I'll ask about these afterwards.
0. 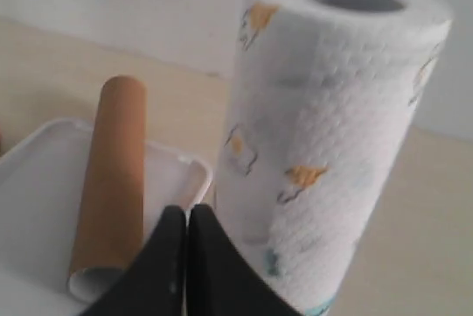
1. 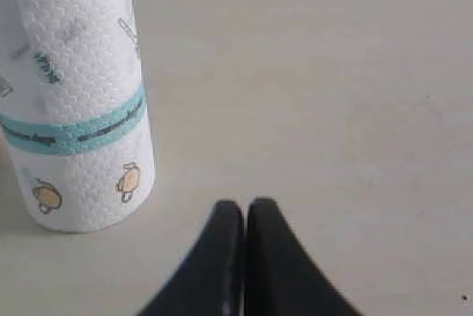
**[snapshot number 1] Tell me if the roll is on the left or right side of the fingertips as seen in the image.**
left

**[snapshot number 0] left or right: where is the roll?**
right

